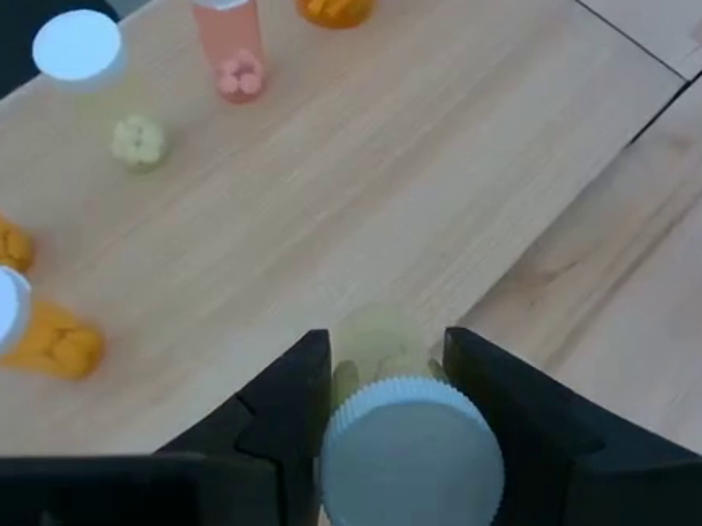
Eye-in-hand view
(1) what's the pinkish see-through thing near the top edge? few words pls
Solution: a pill bottle
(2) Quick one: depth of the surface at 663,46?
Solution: Somewhere near 30.4 cm.
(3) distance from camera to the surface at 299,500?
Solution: Depth: 7.0 cm.
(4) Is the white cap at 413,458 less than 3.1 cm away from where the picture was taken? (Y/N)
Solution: N
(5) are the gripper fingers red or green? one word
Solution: Black
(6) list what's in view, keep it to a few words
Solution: pill bottles, black gripper fingers, wooden surface
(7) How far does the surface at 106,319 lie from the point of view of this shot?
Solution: About 19.2 cm.
